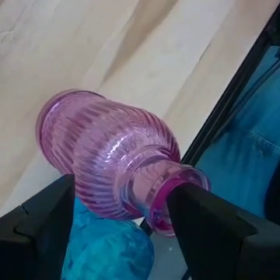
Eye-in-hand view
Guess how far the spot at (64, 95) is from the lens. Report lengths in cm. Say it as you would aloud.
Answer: nineteen centimetres
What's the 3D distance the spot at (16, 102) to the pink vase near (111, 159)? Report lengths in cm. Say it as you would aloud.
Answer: ten centimetres
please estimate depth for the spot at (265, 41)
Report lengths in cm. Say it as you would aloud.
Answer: twenty-nine centimetres
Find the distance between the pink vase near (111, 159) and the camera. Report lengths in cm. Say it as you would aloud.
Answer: twelve centimetres
